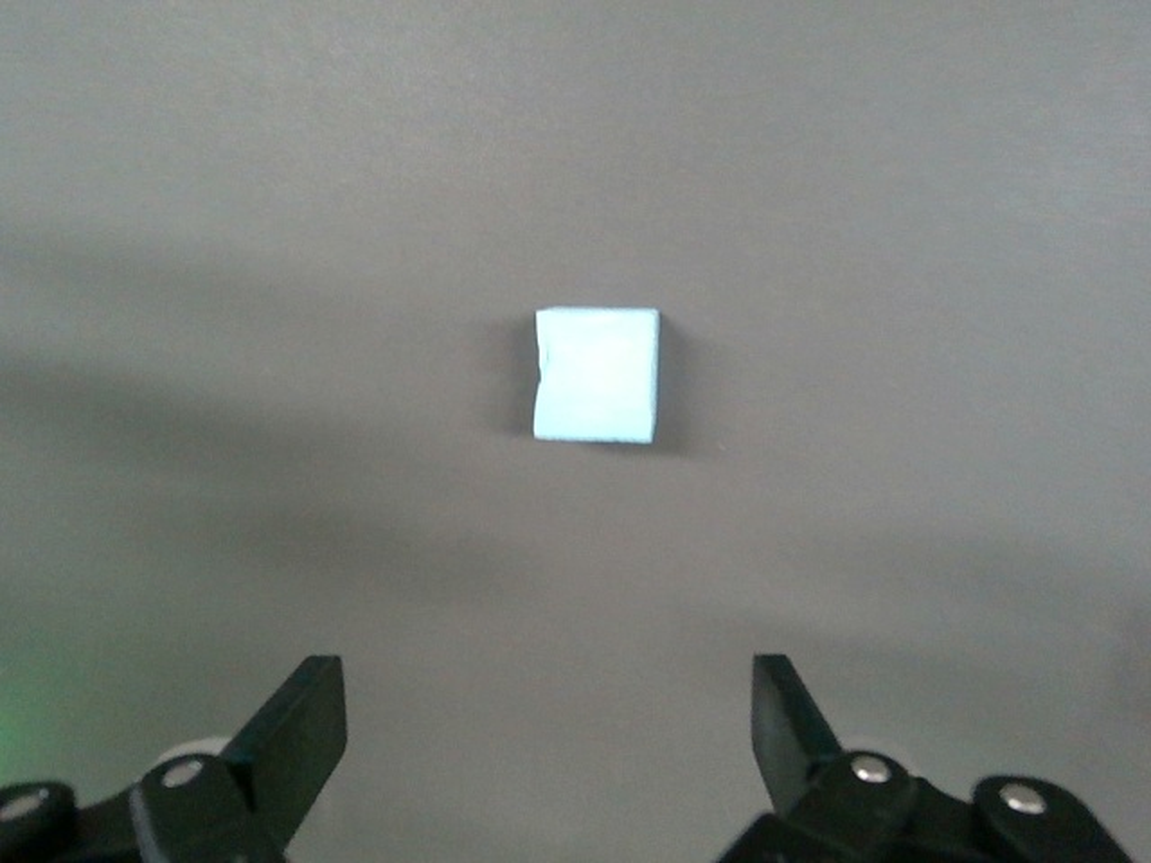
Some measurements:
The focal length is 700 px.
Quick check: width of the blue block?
For the blue block, the width is 6.2 cm.
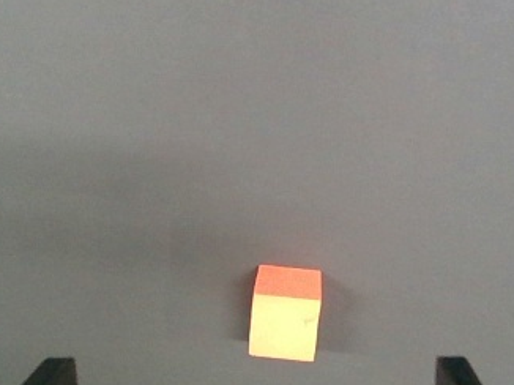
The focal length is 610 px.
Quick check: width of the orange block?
For the orange block, the width is 6.0 cm.
